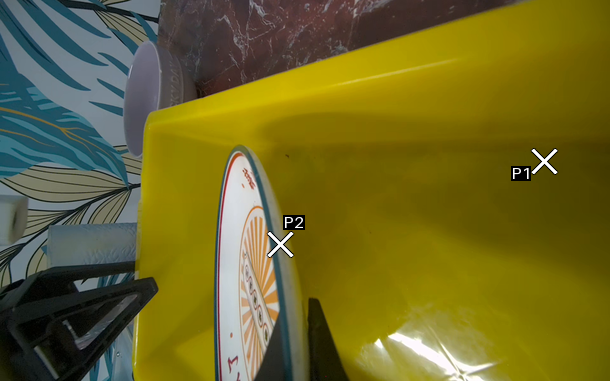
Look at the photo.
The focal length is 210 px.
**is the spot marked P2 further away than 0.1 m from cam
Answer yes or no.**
No

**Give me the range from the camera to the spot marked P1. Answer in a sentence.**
Looking through the camera, the spot marked P1 is about 0.111 m away.

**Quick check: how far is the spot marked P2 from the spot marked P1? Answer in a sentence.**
The real-world distance between the spot marked P2 and the spot marked P1 is approximately 0.142 m.

